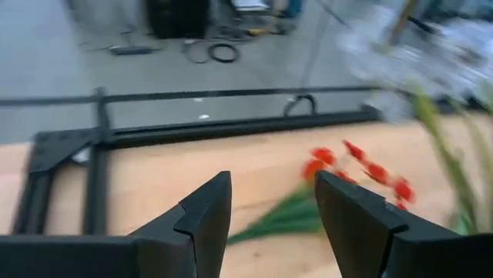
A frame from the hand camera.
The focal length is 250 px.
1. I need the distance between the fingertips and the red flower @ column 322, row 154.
10.5 inches
